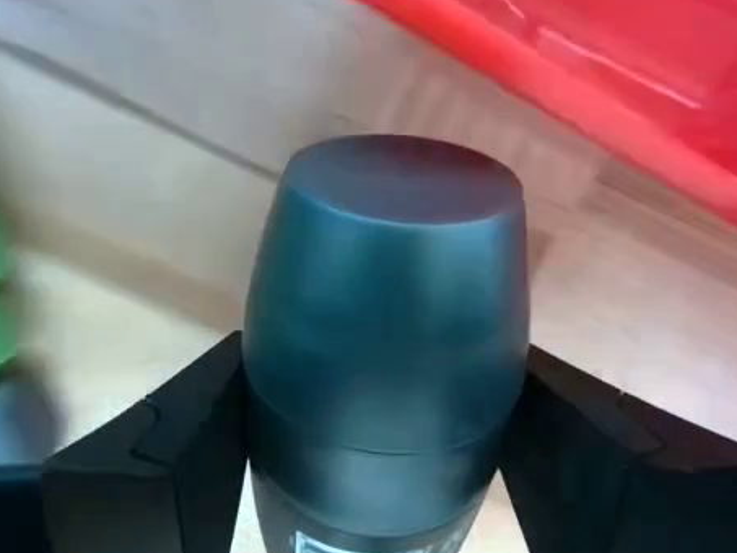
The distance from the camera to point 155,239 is 12.7 centimetres.
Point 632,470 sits 6.3 centimetres from the camera.
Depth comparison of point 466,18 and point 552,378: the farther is point 552,378.
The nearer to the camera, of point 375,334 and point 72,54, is point 375,334.
